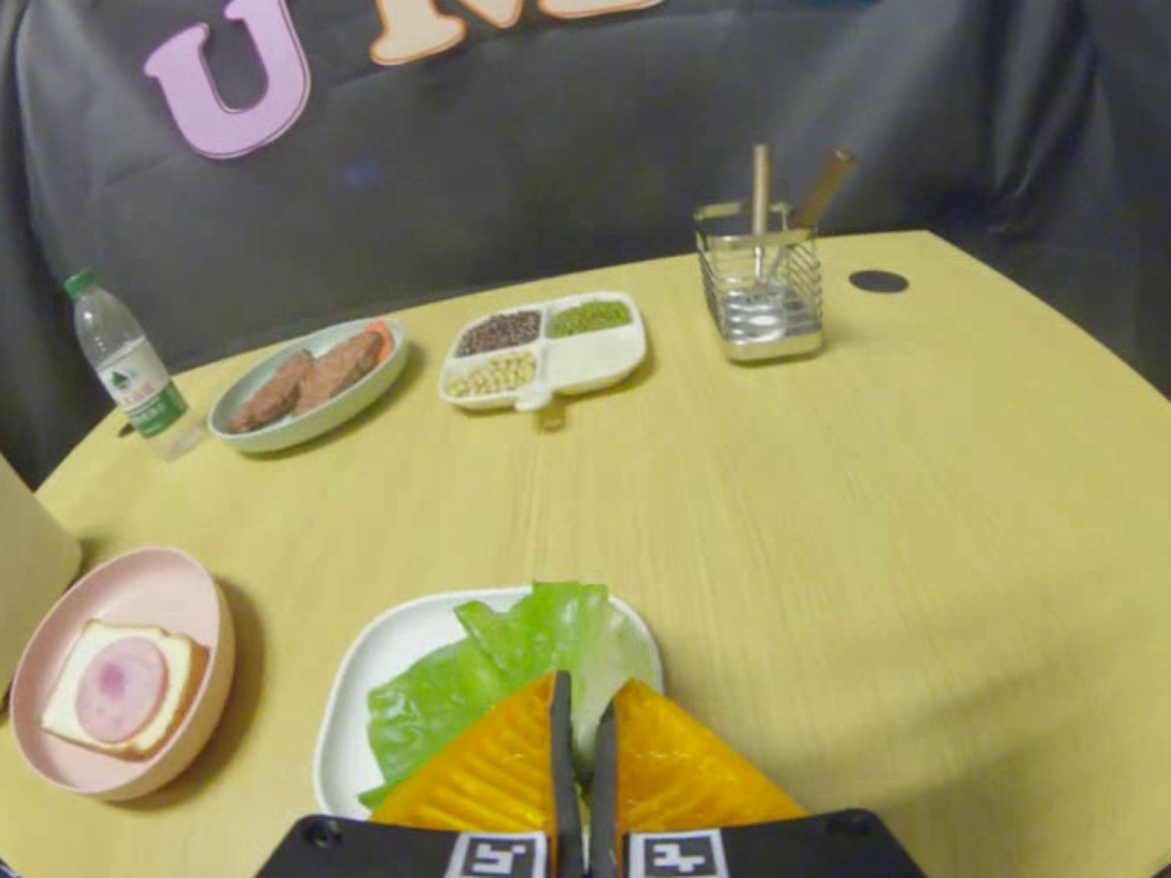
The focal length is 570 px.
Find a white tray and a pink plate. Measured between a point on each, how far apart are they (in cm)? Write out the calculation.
White tray: at (583, 362), depth ≈ 41.1 cm
Pink plate: at (147, 590), depth ≈ 28.9 cm
Difference across the image ≈ 34.2 cm
Depth difference = 41.1 − 28.9 = 12.2 cm
Straight-line distance = √(difference across the image² + depth difference²) = √(34.2² + 12.2²) = 36.3 cm
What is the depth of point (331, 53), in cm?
52.0
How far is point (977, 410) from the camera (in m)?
0.301
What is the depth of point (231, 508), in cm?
38.0
